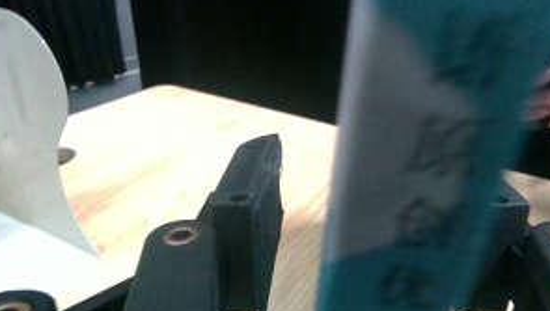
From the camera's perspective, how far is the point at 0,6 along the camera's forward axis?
5.976 ft

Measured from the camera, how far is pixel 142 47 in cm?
144.3

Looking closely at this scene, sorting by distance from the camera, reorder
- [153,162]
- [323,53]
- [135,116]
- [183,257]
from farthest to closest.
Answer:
[323,53], [135,116], [153,162], [183,257]

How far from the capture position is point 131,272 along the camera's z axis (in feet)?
0.987

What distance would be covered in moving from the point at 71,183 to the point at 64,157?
60mm

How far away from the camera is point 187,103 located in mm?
600

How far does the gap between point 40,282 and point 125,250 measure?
5.7 centimetres

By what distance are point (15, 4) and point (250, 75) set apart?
4.148 ft

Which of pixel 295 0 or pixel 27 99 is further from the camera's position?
pixel 295 0

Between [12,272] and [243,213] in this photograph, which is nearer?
[243,213]

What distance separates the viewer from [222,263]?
0.258 ft

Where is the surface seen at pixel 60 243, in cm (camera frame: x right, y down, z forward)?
(-16.4, 6.8, 32.8)

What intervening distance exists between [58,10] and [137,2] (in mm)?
898

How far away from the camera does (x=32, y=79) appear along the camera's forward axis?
0.862 feet

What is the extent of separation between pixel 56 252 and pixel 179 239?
0.292 m

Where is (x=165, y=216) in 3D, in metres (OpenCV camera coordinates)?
(-0.094, 0.053, 0.360)

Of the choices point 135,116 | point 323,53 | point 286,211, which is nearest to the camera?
point 286,211

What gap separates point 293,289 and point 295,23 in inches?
37.98

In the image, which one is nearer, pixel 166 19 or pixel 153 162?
pixel 153 162

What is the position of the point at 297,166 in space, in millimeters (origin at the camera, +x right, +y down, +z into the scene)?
(26, 12, 442)

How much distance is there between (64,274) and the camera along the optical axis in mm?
300

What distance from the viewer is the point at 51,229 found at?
33.1cm

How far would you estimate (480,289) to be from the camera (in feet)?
0.259
